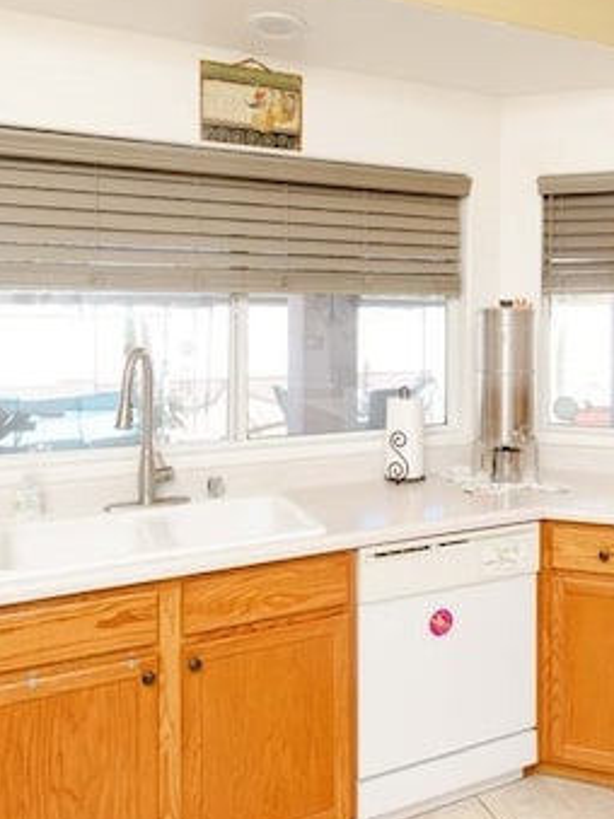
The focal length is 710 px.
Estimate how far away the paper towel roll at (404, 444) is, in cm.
245.5
